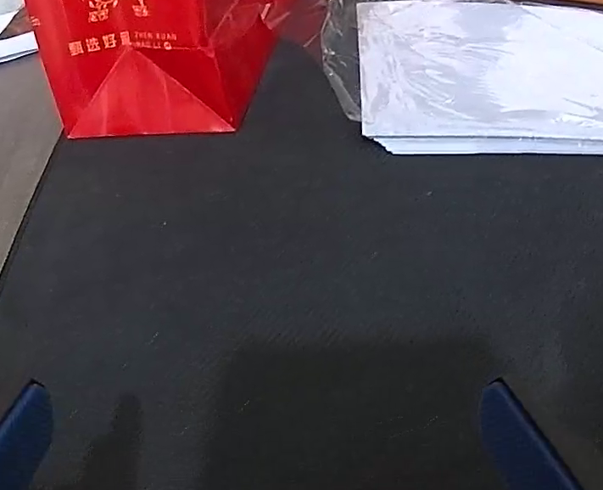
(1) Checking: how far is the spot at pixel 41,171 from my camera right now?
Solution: 265mm
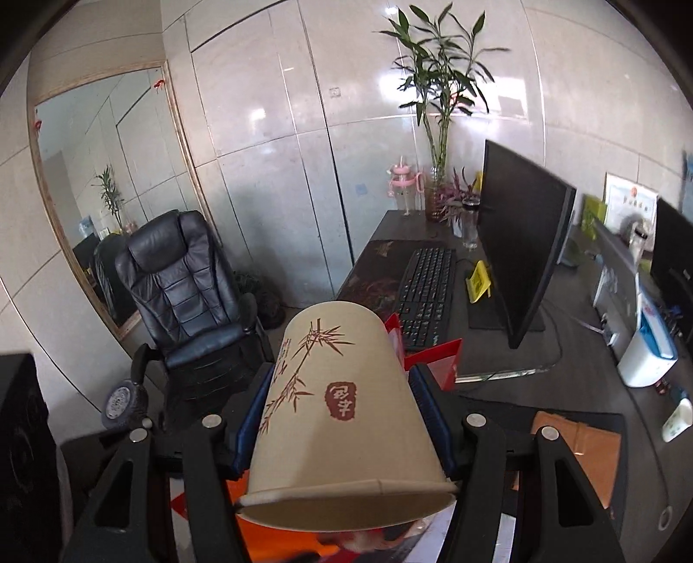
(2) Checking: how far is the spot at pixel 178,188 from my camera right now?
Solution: 1640mm
